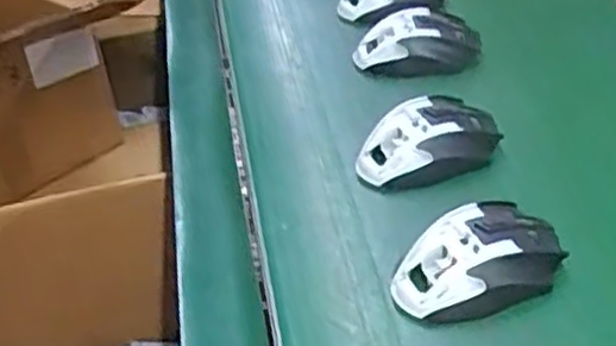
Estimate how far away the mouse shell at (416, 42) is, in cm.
74.8
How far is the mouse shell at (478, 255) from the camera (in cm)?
51.9
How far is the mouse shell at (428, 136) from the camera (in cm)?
62.2
